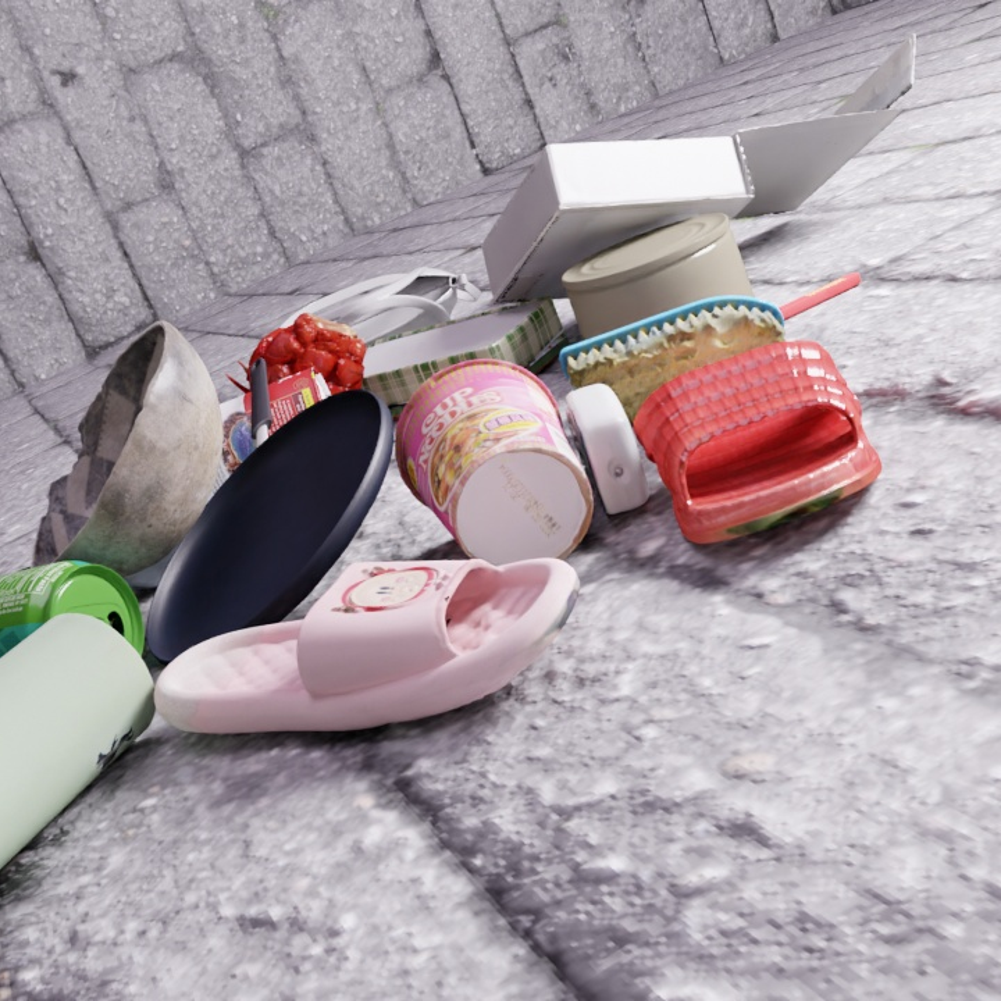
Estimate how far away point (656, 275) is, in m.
0.899
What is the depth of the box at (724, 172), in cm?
105.0
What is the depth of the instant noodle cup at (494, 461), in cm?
67.5
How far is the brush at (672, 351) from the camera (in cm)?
81.0
